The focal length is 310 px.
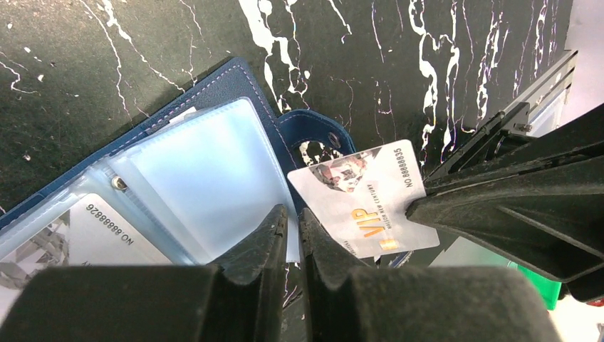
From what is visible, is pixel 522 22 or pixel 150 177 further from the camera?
pixel 522 22

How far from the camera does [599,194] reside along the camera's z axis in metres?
0.120

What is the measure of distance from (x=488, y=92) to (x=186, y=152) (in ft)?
1.163

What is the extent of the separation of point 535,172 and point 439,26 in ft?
0.587

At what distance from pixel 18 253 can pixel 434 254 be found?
37.4 cm

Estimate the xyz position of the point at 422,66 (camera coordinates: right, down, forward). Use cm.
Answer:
(10.3, -8.8, 25.0)

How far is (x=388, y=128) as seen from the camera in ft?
0.800

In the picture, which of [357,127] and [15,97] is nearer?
[15,97]

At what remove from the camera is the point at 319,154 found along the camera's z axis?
0.204m

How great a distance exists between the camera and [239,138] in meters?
0.128

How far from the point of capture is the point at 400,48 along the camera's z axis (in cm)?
22.8

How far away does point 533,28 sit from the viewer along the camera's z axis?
0.379 m

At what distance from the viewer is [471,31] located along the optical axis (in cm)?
28.6

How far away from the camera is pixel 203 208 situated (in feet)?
0.456

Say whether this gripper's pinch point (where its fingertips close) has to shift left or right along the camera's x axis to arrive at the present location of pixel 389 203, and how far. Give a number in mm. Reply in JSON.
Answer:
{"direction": "right", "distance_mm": 46}

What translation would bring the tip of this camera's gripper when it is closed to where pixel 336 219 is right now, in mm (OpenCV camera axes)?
(23, 6, 8)

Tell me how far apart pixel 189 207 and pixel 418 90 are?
0.210m

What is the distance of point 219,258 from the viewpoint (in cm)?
8.3

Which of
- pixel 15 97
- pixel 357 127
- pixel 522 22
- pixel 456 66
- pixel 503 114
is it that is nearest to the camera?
pixel 15 97

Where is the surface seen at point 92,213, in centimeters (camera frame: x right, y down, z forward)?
(-7.9, 1.5, 11.8)

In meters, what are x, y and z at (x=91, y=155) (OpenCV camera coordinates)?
(-0.082, -0.007, 0.122)

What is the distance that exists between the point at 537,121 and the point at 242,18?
527 millimetres

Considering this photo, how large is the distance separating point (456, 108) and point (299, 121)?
20.8cm

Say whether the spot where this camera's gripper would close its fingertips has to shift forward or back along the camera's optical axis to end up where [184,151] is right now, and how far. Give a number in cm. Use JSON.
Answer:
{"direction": "back", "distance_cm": 2.6}

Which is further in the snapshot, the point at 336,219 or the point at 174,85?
the point at 336,219

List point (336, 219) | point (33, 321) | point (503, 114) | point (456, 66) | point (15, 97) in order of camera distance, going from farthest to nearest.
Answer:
point (503, 114) > point (456, 66) > point (336, 219) > point (15, 97) > point (33, 321)

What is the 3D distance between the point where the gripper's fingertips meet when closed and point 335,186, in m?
0.026
